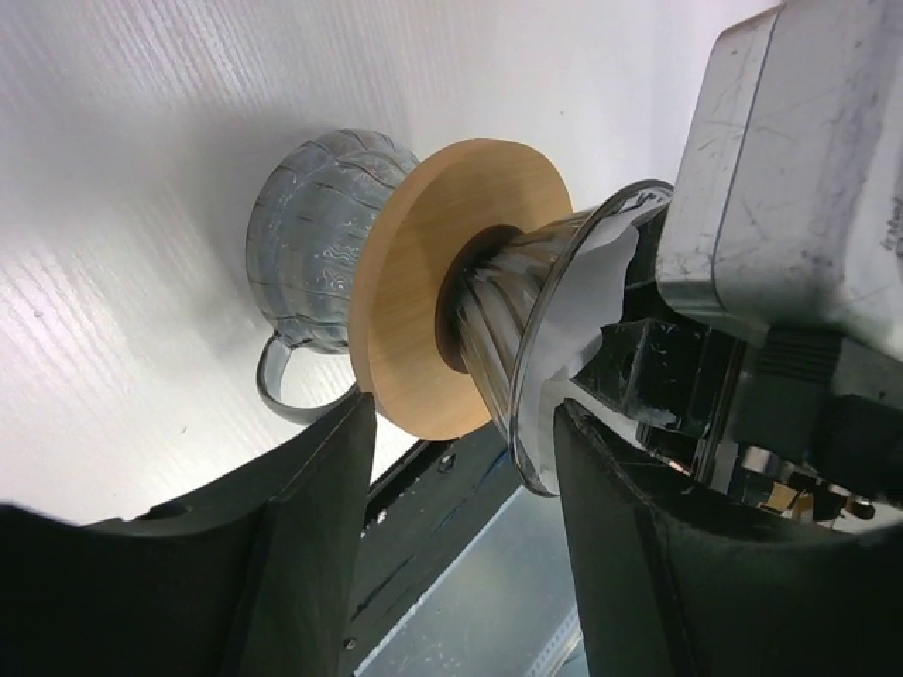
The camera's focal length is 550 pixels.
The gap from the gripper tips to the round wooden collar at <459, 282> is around 0.063 m.
